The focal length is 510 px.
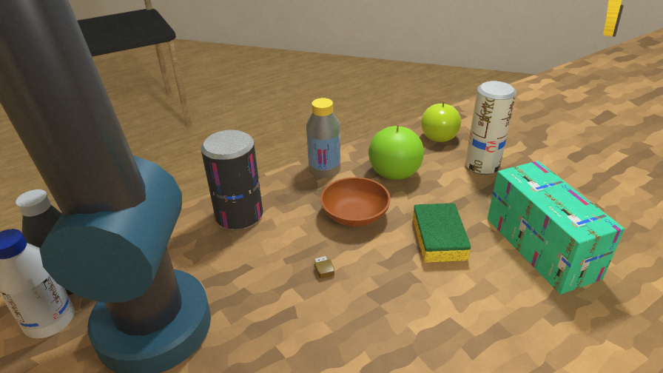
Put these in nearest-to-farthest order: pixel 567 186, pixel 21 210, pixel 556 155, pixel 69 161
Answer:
pixel 69 161 → pixel 21 210 → pixel 567 186 → pixel 556 155

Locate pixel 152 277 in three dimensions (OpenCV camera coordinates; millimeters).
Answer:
(-154, 78, 438)

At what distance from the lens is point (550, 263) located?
58.9 centimetres

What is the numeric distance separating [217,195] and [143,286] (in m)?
0.22

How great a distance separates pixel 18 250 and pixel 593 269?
2.010 ft

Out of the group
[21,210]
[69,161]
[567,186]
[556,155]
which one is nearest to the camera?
[69,161]

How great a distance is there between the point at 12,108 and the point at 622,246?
676 millimetres

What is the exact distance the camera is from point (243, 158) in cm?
62.3

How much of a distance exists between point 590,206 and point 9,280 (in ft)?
2.05

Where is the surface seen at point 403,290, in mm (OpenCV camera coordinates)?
(85, 122, 596)

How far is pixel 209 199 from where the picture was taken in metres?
0.74

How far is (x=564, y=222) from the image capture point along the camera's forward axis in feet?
1.85

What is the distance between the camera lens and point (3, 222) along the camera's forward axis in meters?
1.91

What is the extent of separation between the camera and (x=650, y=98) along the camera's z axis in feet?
3.15

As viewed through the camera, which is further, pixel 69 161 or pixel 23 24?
pixel 69 161

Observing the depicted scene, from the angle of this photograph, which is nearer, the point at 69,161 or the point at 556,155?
the point at 69,161

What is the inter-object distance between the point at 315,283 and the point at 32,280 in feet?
0.98

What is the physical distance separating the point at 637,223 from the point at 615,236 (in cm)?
16.1

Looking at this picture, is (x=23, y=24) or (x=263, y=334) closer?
(x=23, y=24)

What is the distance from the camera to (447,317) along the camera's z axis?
56.4 centimetres

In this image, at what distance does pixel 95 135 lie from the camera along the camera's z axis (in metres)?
0.39

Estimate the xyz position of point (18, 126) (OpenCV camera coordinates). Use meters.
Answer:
(-0.228, -0.044, 0.370)

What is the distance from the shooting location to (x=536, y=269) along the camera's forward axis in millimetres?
616
